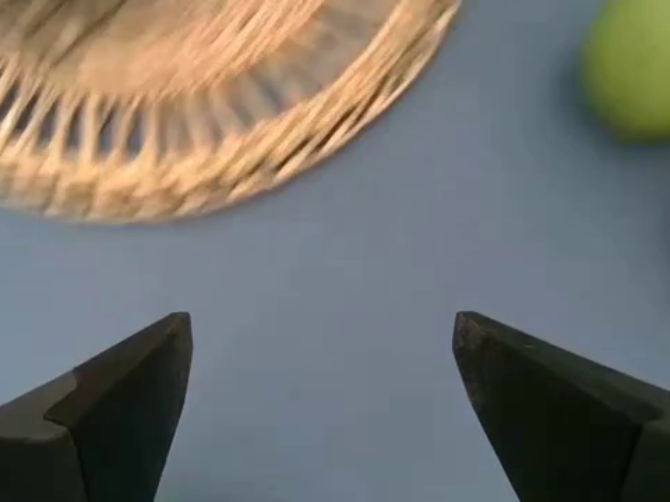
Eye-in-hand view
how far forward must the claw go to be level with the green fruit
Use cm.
9.4
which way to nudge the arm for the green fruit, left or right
right
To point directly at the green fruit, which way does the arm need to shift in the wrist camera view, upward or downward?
up
